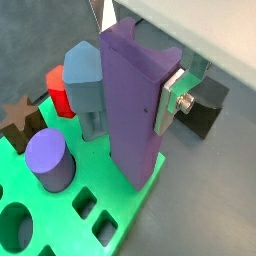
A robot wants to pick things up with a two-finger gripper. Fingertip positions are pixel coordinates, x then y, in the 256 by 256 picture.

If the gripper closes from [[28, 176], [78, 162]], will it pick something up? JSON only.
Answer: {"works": true}

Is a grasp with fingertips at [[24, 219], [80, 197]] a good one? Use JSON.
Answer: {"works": false, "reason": "misses"}

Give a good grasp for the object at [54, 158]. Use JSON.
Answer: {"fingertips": [[29, 185], [74, 143]]}

